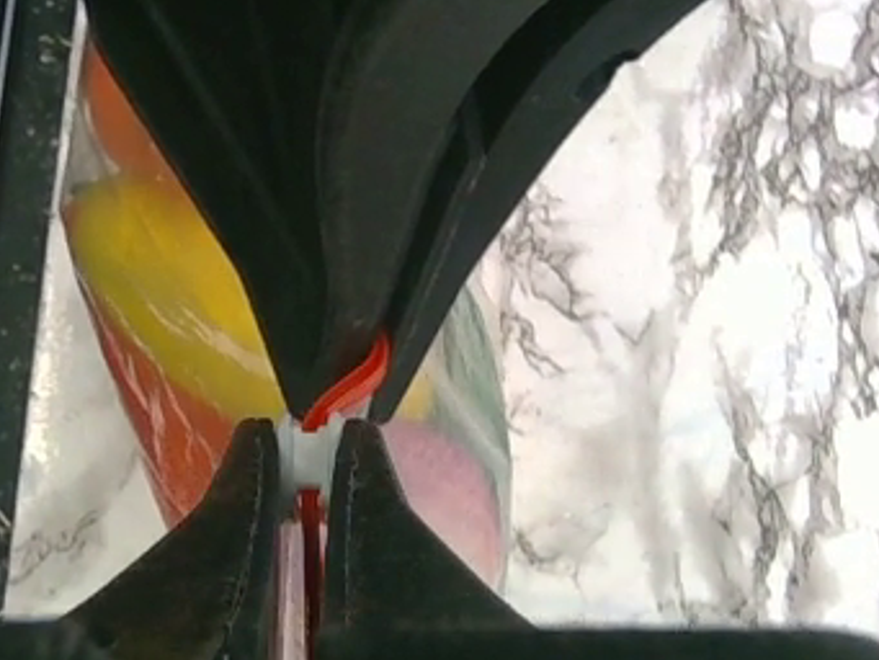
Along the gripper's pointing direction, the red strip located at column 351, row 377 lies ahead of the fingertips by 12 mm.
